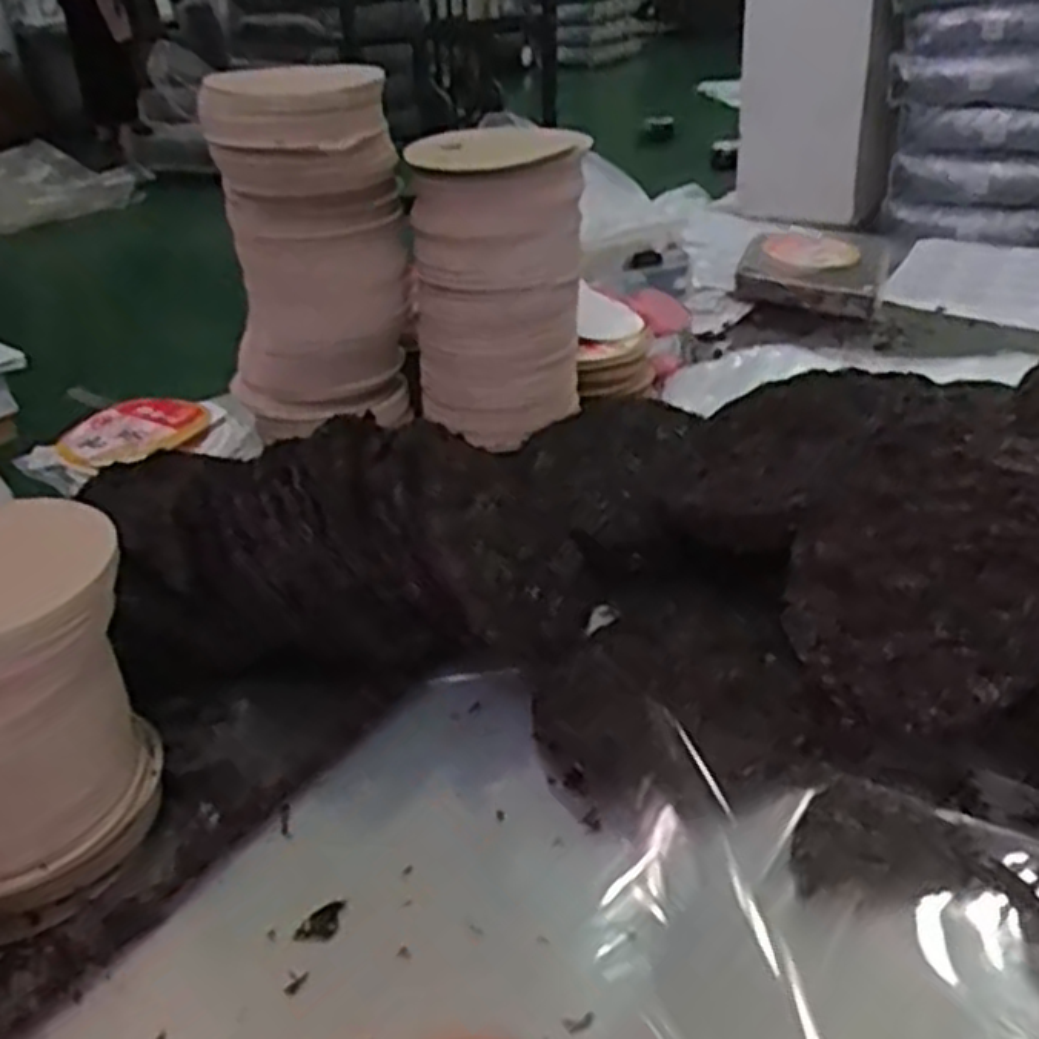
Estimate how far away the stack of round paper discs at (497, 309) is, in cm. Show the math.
Edges: (497, 127), (497, 453)
Actual size ≈ 31.8 cm
Size in pixels = 453 - 127 = 326 px
Focal length ≈ 1050 px
Distance from the camera = focal length · actual size / size in pixels = 1050 · 31.8 / 326 = 102.4 cm
